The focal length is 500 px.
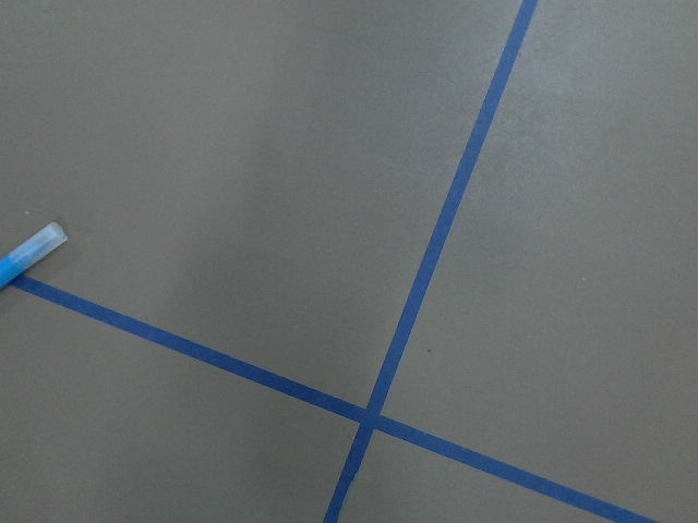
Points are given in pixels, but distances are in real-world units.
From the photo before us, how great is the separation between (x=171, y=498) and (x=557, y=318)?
11.24 inches

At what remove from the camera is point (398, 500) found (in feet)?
1.090

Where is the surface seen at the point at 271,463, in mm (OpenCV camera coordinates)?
(-52, 136, 336)

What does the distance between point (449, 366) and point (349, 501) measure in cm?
11.1

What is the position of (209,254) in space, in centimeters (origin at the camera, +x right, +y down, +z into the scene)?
(-9.6, -0.4, 34.7)

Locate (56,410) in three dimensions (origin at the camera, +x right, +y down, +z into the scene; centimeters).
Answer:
(-20.0, 10.3, 34.3)

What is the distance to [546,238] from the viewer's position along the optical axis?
1.121 ft

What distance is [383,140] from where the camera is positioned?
35.0 cm

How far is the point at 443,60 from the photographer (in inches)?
13.88

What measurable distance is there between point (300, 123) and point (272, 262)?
0.099 metres

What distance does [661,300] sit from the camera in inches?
13.25

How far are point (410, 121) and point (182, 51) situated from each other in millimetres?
170

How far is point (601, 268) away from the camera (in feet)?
1.113

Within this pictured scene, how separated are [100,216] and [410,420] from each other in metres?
0.255

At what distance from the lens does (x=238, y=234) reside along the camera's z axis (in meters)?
0.348

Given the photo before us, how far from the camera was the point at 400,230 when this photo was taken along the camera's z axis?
34.5 centimetres

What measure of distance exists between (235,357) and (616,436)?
0.851ft

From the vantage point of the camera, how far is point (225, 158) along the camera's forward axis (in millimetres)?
352
